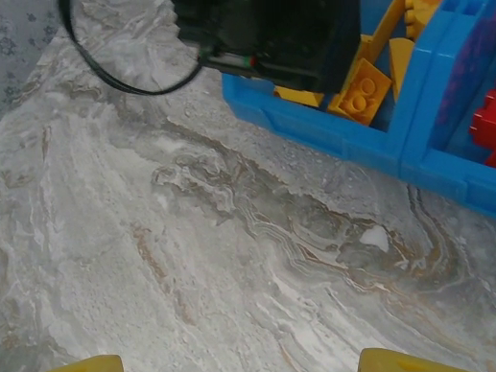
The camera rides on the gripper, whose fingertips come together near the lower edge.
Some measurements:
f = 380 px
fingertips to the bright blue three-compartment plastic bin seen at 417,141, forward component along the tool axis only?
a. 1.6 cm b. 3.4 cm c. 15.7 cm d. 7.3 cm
c
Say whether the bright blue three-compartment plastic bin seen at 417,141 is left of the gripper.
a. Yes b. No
b
